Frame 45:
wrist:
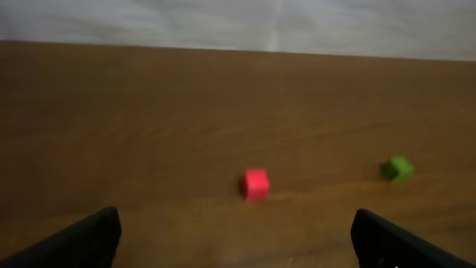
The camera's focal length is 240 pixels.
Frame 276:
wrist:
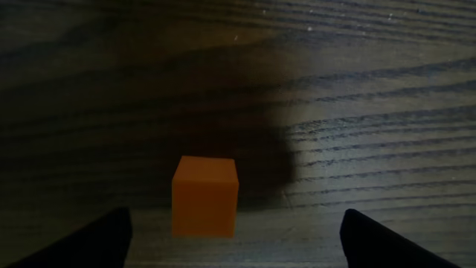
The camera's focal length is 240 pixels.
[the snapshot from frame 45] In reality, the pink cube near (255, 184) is 30 mm wide.
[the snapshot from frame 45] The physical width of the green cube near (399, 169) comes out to 43 mm.
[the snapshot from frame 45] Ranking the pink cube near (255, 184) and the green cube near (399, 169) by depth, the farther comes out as the green cube.
